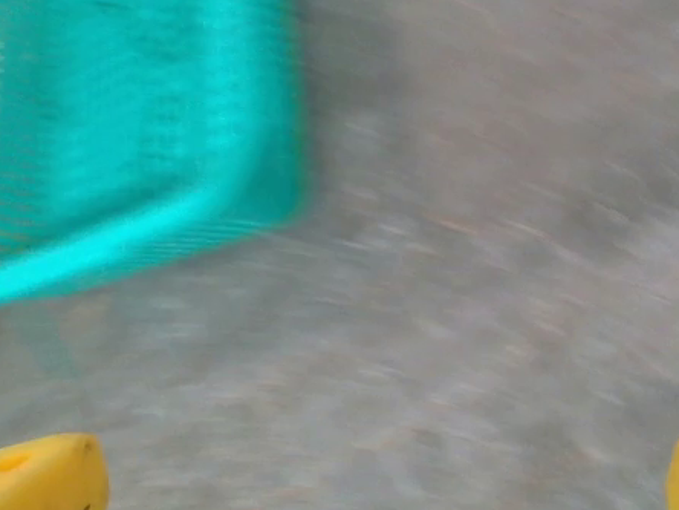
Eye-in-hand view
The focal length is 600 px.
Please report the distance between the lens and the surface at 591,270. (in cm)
25.3 centimetres

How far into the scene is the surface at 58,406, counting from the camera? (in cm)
38.4 centimetres

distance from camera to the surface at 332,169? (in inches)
13.0 inches

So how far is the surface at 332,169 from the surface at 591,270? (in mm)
147 millimetres

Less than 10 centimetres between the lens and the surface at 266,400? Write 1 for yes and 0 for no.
0

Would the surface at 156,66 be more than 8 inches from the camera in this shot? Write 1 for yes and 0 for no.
1

